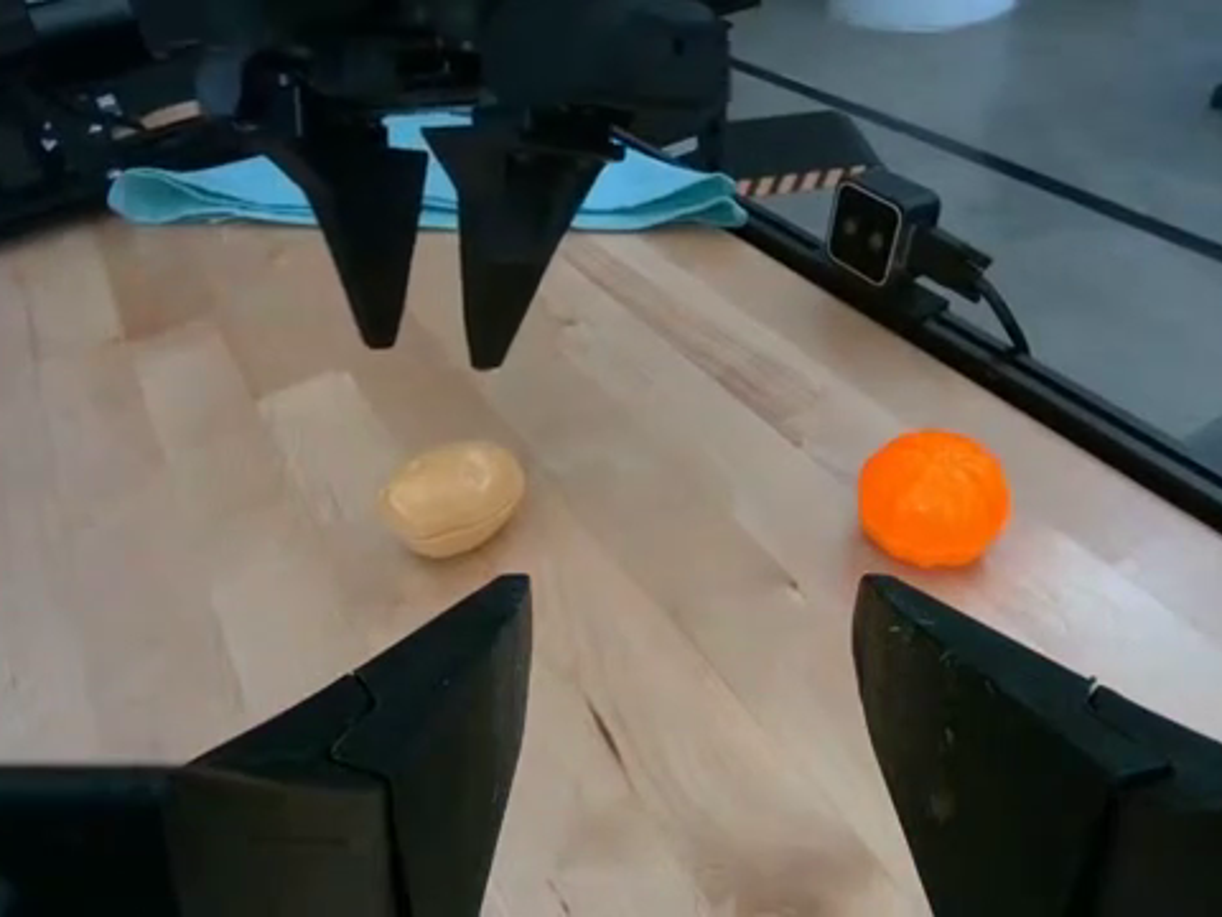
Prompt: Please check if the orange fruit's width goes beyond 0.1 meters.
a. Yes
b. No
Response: b

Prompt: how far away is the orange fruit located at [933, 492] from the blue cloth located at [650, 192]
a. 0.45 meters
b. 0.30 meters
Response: b

